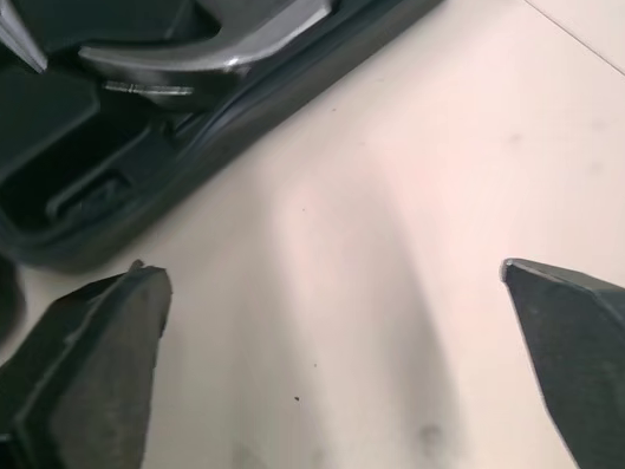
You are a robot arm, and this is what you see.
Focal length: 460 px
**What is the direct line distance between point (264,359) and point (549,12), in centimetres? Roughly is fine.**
19 cm.

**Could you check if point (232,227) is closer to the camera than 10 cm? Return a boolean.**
False

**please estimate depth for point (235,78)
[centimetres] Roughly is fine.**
16 cm.

